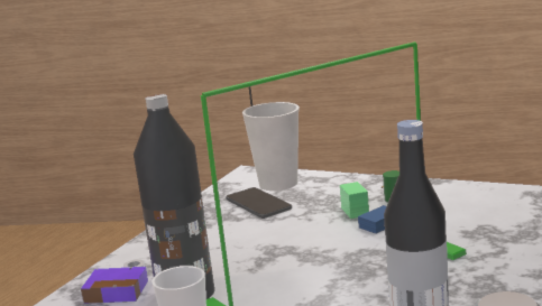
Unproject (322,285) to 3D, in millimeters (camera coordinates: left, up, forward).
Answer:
(-78, -201, 1282)

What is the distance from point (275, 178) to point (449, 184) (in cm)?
62.0

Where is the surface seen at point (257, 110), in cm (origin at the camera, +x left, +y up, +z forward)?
(1.8, 5.7, 113.9)

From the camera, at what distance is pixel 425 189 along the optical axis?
100.6 cm

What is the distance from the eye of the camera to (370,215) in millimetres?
1462

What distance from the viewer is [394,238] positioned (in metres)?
1.02

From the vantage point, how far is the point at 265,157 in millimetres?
1101

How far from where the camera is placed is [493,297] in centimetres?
96.3

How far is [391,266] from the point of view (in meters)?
1.04

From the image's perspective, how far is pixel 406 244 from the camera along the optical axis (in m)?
1.01

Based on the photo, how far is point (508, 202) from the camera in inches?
59.45

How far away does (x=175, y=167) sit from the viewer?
1202 millimetres

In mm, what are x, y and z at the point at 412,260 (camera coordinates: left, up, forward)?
(-171, -131, 1015)
